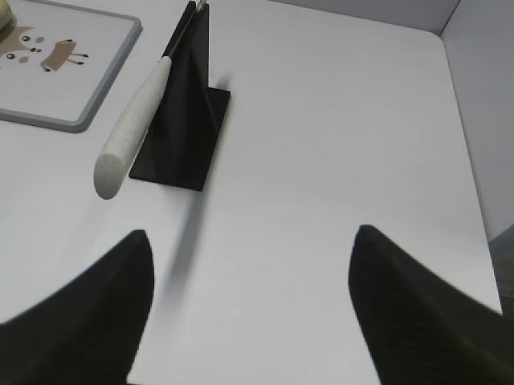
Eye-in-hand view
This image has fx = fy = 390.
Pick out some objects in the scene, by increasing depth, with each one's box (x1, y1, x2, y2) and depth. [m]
- black metal bookend: [0, 231, 154, 385]; 0.075 m
- black metal bookend: [129, 2, 230, 191]; 0.394 m
- white tray: [0, 0, 142, 132]; 0.498 m
- yellow object: [0, 0, 12, 30]; 0.515 m

